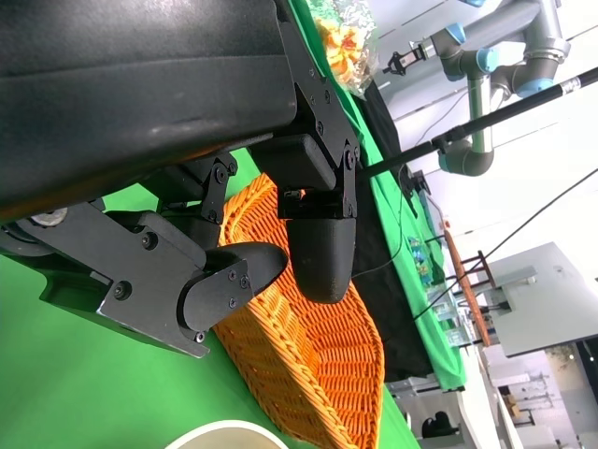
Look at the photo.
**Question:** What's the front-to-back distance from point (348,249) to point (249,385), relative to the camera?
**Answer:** ~22.4 cm

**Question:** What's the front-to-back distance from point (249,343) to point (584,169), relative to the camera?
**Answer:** ~143.6 cm

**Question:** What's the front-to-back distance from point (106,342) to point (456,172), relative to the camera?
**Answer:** ~120.3 cm

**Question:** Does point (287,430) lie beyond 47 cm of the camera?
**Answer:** Nope

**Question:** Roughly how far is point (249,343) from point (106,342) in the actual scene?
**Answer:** ~11.8 cm

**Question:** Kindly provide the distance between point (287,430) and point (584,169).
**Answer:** ~201.8 cm

